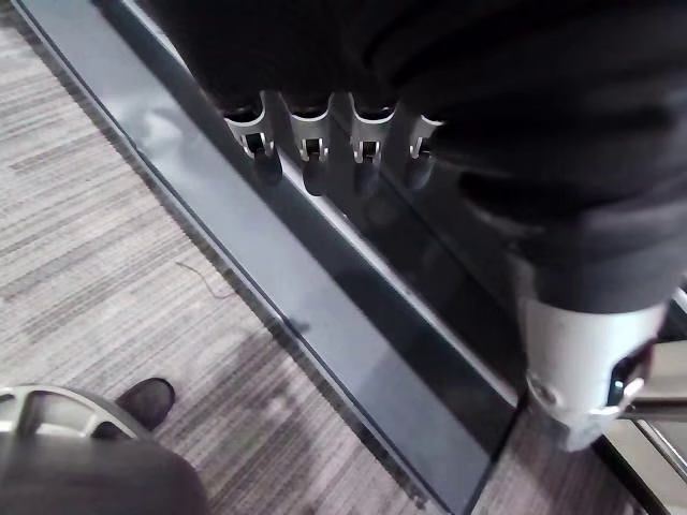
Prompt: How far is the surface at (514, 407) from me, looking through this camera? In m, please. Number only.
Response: 0.526

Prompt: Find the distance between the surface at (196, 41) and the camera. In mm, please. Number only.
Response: 70

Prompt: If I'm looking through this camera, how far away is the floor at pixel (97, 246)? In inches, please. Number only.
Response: 21.7

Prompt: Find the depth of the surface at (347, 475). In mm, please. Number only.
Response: 546

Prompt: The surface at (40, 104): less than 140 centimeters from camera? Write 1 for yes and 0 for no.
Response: 1

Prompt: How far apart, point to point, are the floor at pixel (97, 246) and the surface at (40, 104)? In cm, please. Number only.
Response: 31.4

